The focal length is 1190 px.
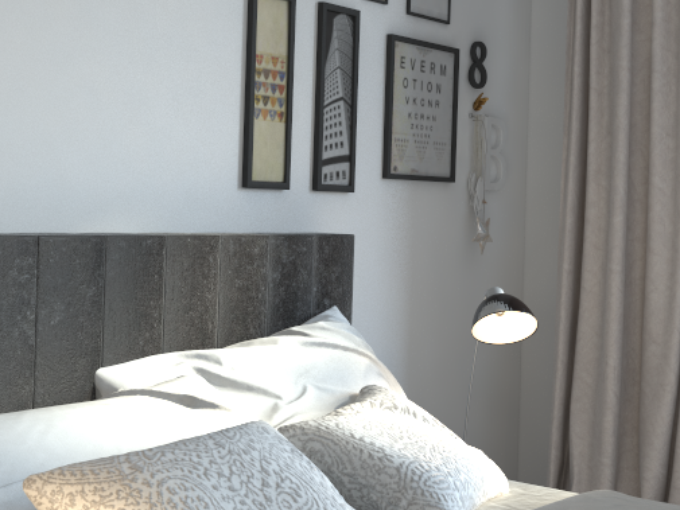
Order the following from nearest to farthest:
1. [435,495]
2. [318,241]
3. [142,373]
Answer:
[435,495], [142,373], [318,241]

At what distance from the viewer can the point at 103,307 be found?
7.89 ft

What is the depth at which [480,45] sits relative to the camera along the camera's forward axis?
377cm

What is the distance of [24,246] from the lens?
7.33ft

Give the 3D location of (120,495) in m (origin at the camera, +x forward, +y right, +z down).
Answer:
(1.71, -0.31, 0.34)

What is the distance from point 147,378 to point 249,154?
728mm

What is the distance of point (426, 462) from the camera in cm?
219

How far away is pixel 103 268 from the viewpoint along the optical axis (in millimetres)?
2394

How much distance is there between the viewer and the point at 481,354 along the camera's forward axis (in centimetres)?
390

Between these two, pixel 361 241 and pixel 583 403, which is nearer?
pixel 361 241

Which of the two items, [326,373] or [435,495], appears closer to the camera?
[435,495]

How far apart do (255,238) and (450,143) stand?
1.12m

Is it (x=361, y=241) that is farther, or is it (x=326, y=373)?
(x=361, y=241)

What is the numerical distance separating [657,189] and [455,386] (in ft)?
2.86

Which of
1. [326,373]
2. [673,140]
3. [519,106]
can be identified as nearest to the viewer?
[326,373]

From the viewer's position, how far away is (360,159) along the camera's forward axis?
131 inches

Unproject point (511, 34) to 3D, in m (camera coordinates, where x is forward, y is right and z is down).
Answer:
(3.96, 0.57, -0.74)

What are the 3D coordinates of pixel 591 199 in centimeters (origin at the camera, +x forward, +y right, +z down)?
(365, 77, -17)

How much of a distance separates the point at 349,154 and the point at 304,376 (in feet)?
2.78

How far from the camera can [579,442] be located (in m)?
3.63

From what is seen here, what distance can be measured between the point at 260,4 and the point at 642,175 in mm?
1363

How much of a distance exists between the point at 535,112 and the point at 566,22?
32cm

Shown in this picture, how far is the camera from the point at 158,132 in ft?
8.90
